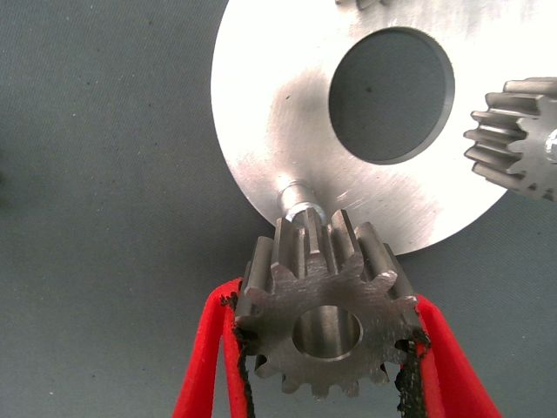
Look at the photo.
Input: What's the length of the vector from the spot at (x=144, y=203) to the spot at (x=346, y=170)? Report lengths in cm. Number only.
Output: 8.8
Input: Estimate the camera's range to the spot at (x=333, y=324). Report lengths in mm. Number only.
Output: 84
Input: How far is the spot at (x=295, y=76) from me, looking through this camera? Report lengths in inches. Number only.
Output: 5.0
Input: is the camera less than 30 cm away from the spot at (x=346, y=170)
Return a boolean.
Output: True
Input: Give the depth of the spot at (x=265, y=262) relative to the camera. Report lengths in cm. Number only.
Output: 8.1
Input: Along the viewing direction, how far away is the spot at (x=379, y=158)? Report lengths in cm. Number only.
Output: 14.7
